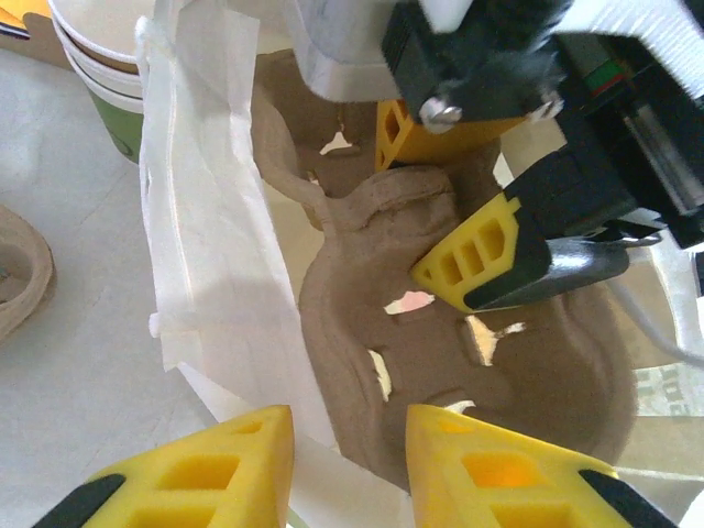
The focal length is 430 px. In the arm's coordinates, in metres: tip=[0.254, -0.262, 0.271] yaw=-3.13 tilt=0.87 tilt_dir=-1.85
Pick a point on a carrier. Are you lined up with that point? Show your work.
Carrier: at (439, 330)
Where the gripper would land if lowered straight down: (238, 430)
Error right in the picture ~ 0.059 m
Error up in the picture ~ 0.037 m
Picture right, in the arm's axes = (cos(yaw), sin(yaw)) = (cos(-3.13), sin(-3.13)) = (-1.000, -0.012)
Picture up, in the arm's axes = (-sin(yaw), cos(yaw)) = (0.012, -1.000)
Move = error right * picture right + error up * picture up = 0.059 * (-1.000, -0.012) + 0.037 * (0.012, -1.000) = (-0.059, -0.038) m
Target = tip + move = (0.254, -0.262) + (-0.059, -0.038) = (0.195, -0.300) m
Distance to move = sqrt((-0.059)**2 + (-0.038)**2) = 0.070 m
Lined up (within 0.02 m)? 0.070 >= 0.02, so no
